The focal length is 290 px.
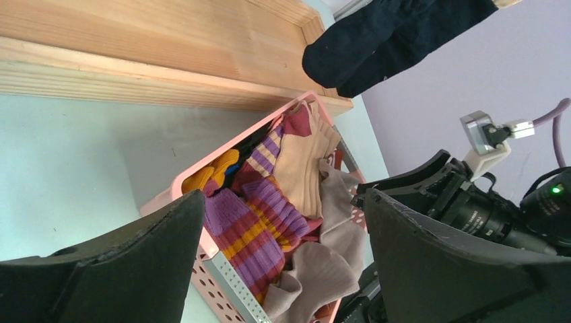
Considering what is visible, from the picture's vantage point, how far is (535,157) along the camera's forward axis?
65.9 centimetres

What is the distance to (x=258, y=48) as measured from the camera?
500mm

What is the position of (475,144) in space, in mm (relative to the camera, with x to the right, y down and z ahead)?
(193, -19, 295)

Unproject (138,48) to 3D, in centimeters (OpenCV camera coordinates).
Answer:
(-16.4, -12.6, 31.6)

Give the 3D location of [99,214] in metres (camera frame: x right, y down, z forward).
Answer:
(-0.158, 0.044, 0.242)

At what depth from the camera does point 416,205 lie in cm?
31.4

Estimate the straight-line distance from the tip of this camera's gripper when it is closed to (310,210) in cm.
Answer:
23.0

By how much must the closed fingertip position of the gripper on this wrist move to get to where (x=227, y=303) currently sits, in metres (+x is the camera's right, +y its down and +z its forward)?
(-0.050, 0.105, 0.101)

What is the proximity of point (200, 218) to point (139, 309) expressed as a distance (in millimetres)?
61

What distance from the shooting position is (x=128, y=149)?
0.28 meters

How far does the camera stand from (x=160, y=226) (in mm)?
97

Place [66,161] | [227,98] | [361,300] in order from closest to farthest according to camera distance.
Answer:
[66,161]
[227,98]
[361,300]

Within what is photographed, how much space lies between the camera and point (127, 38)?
31.0 centimetres

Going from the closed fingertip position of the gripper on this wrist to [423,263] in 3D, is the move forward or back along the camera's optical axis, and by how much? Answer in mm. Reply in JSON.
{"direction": "back", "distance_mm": 64}

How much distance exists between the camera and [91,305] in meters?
0.06

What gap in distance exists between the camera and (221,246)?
0.27 m

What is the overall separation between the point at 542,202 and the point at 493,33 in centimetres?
61.4

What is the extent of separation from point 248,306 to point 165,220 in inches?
6.10

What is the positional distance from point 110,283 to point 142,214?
0.21m

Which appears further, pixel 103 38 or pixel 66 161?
pixel 103 38

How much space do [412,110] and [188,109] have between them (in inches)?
26.28

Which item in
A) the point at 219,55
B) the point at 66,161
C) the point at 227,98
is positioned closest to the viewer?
the point at 66,161

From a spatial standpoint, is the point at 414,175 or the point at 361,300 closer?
the point at 414,175

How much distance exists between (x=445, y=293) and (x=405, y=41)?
1.109 ft

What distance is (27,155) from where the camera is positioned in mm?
218

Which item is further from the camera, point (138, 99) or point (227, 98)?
point (227, 98)

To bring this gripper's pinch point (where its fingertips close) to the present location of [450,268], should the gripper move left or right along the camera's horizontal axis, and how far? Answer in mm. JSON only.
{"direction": "right", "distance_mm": 42}
